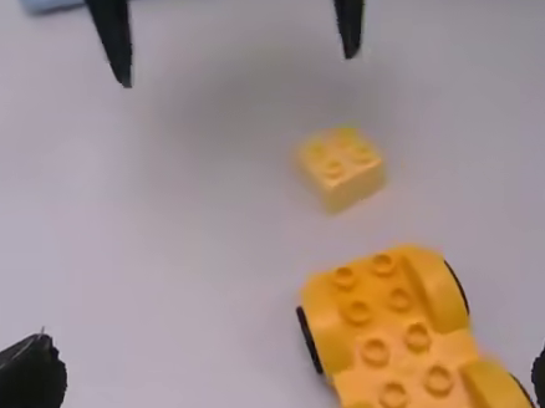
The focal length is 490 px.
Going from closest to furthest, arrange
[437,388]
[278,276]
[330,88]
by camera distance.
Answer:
[437,388] → [278,276] → [330,88]

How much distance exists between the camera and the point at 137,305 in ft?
0.77

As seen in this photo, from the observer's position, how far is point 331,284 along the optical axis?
0.633 ft

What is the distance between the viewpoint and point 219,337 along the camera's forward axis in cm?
21.4

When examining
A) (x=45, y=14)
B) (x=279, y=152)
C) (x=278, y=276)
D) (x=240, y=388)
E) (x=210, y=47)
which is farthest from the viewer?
(x=45, y=14)

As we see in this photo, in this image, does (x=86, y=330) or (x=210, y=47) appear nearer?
(x=86, y=330)

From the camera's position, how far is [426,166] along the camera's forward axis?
9.89 inches

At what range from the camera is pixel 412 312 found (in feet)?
0.59

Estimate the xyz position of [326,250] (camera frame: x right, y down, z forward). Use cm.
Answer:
(2.6, 2.2, 23.1)

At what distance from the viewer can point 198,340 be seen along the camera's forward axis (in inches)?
8.49

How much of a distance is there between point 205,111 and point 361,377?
0.20 meters

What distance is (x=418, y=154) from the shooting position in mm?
258

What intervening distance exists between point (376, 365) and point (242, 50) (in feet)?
0.85

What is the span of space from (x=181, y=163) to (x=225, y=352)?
124 millimetres

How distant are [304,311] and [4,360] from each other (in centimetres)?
11.7

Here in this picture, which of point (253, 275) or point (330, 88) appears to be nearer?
point (253, 275)

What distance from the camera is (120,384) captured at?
210 millimetres

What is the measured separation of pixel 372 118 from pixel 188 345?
16.1cm

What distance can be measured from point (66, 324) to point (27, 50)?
0.29 m

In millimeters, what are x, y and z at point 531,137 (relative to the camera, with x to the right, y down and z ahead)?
(137, -35, 249)

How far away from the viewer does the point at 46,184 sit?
30.4 cm

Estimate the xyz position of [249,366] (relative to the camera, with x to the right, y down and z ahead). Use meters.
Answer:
(-0.009, 0.067, 0.203)

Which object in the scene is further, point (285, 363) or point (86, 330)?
point (86, 330)
